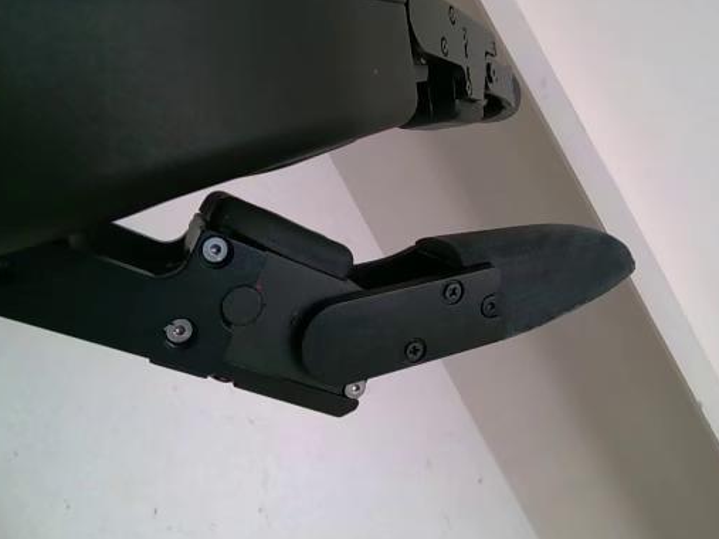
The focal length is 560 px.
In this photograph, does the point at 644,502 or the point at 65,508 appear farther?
the point at 644,502

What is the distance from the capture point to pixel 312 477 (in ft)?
1.211

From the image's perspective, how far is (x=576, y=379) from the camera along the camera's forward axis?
1.927 feet

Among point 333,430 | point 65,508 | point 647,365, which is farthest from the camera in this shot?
point 647,365

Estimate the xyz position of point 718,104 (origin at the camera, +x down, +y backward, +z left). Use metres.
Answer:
(-0.147, -0.479, -0.320)

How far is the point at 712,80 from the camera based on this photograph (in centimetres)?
47.5

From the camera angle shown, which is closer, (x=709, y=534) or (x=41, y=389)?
(x=41, y=389)

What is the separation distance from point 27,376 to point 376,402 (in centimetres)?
30.5

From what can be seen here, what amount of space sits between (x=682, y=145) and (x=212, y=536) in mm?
488

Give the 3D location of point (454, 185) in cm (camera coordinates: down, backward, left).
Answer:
(-8.5, -55.7, -9.6)

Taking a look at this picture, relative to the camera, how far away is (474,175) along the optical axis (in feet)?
1.812

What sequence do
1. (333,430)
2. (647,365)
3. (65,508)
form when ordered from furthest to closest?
(647,365), (333,430), (65,508)

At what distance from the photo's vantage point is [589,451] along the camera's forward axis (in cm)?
61.1

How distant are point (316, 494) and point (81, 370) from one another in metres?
0.180

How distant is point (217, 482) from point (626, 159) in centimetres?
43.6

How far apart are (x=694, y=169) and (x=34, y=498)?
542mm

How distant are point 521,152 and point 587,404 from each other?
27.8cm

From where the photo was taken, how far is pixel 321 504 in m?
0.366

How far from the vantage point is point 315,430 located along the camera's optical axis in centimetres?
39.4

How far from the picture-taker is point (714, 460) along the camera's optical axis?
0.584m

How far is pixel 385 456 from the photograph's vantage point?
0.463 metres

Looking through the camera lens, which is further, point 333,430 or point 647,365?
point 647,365

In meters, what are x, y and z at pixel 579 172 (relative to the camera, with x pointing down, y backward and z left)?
(-0.089, -0.500, -0.201)
